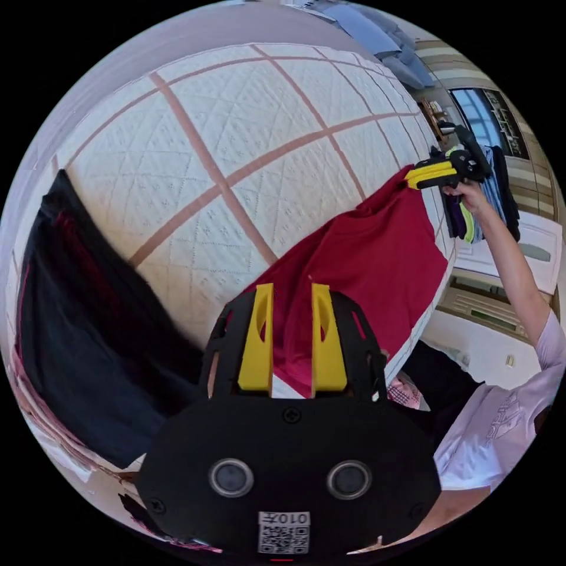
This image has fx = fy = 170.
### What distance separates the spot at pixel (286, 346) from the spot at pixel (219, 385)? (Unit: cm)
Roughly 15.7 cm.

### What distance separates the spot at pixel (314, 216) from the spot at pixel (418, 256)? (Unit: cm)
Roughly 29.5 cm.

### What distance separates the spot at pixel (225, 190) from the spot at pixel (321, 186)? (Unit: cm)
Roughly 12.3 cm.

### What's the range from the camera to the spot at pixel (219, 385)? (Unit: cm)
About 6.0 cm from the camera.

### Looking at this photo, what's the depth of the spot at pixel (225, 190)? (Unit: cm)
Depth: 15.2 cm.

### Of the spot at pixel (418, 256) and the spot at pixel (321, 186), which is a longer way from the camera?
The spot at pixel (418, 256) is the more distant one.

